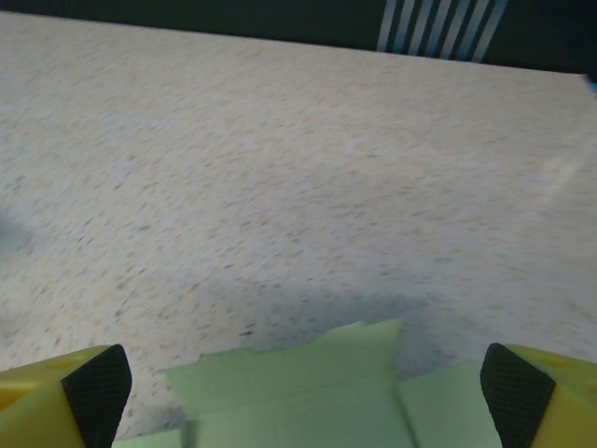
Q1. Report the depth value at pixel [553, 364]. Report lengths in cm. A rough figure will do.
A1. 8 cm

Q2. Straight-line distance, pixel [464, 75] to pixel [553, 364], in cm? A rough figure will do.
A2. 39 cm

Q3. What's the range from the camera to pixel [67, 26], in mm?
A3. 412 mm

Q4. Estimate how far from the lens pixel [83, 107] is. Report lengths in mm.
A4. 321 mm

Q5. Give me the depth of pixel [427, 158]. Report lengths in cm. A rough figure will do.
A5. 30 cm

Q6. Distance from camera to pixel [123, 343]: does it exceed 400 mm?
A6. nope

